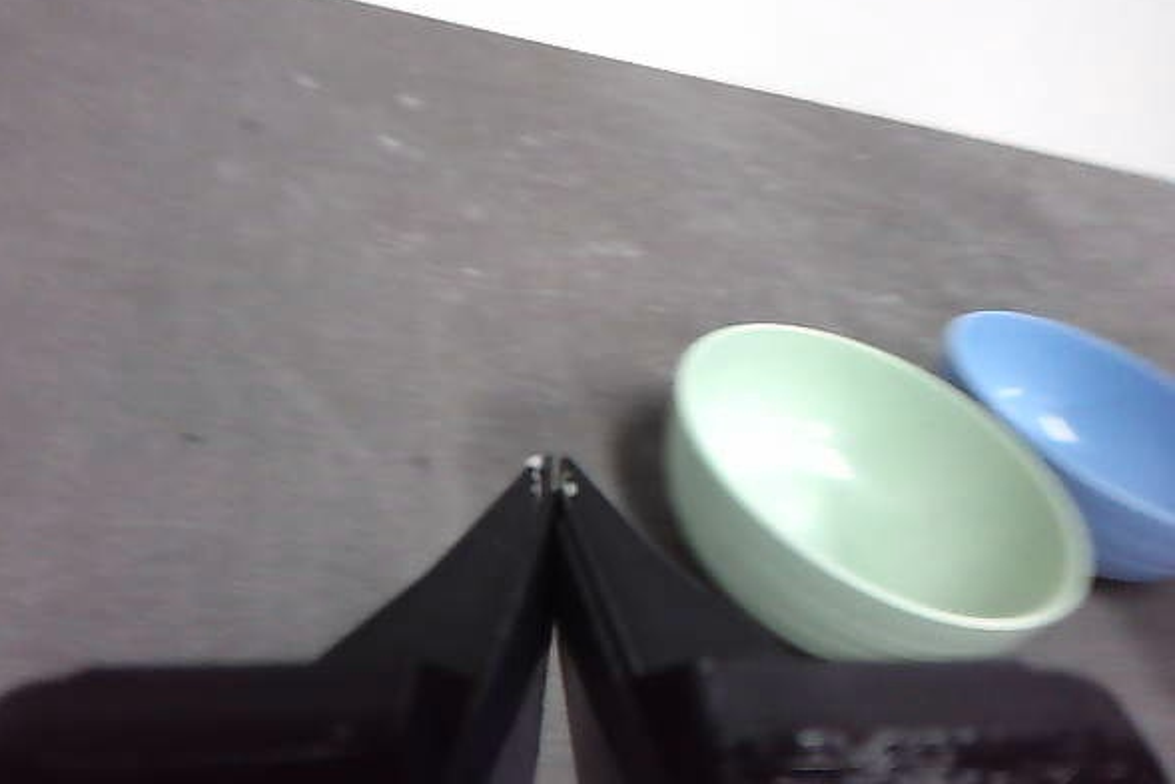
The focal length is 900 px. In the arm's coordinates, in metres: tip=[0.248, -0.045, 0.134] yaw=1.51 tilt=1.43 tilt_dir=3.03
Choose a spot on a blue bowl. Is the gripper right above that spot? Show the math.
Blue bowl: pixel (1080, 427)
Going straight down, the gripper lands: below the picture
Error right in the picture ≈ 0.288 m
Error up in the picture ≈ 0.243 m
Picture right, in the arm's axes = (cos(yaw), sin(yaw)) = (cos(1.51), sin(1.51)) = (0.061, 0.998)
Picture up, in the arm's axes = (-sin(yaw), cos(yaw)) = (-0.998, 0.061)
Move = error right × picture right + error up × picture up = 0.288 × (0.061, 0.998) + 0.243 × (-0.998, 0.061) = (-0.225, 0.302) m
Goal = tip + move = (0.248, -0.045) + (-0.225, 0.302) = (0.023, 0.257) m
Length of the move = √((-0.225)² + 0.302²) = 0.377 m
Lined up (within 0.02 m)? 0.377 ≥ 0.02, so no
